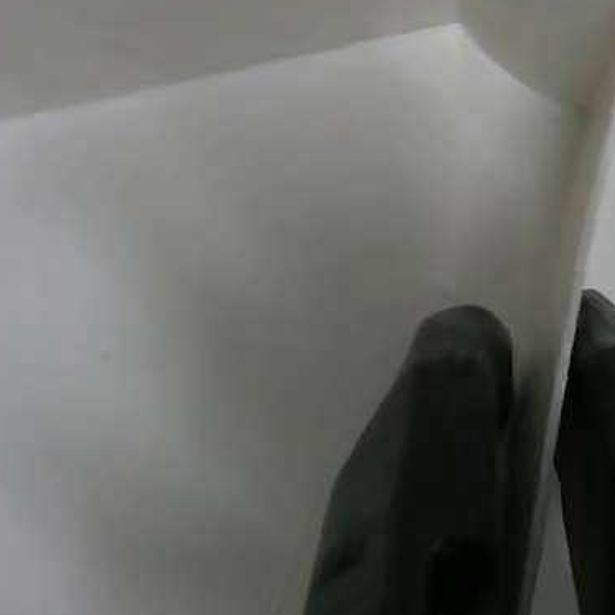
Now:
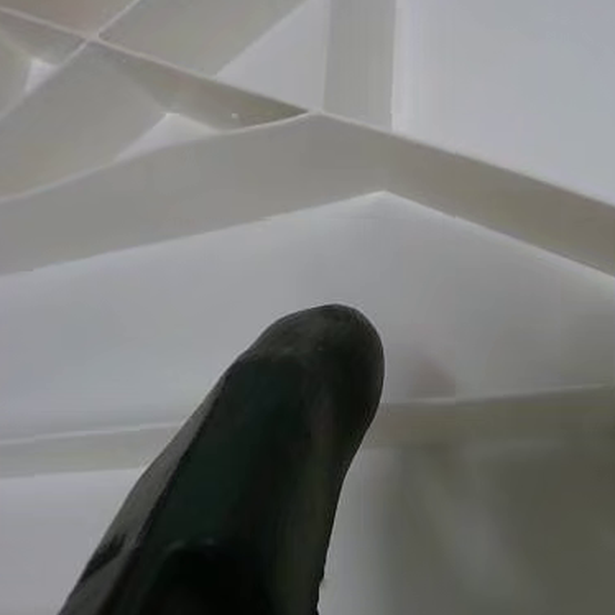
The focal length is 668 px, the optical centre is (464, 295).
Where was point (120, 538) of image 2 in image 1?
on the gripper
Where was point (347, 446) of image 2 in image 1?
on the gripper
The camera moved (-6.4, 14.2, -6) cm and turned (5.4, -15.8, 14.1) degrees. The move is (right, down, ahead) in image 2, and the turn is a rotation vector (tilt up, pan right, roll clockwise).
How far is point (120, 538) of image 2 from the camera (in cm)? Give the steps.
Same point in image 1: it moves with the camera, so can't triangulate
Estimated depth ≈ 6.0 cm
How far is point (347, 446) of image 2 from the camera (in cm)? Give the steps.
Same point in image 1: it moves with the camera, so can't triangulate
Estimated depth ≈ 9.0 cm
